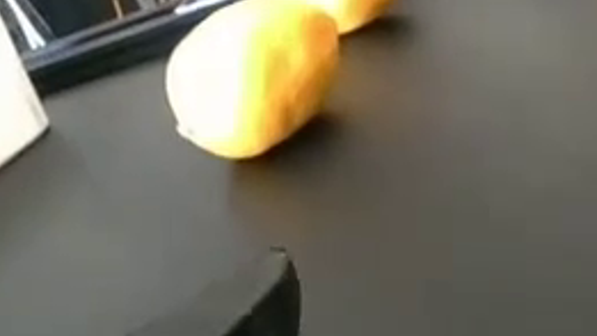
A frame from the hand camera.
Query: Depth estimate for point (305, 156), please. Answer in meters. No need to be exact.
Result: Approximately 0.28 meters
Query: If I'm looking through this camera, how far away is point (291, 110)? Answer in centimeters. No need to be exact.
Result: Approximately 29 centimeters
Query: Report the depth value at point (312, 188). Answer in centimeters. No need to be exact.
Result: Approximately 26 centimeters
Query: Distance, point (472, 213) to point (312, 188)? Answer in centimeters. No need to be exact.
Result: Approximately 7 centimeters
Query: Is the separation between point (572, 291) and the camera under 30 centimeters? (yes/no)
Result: Yes
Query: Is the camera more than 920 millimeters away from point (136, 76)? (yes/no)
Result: No
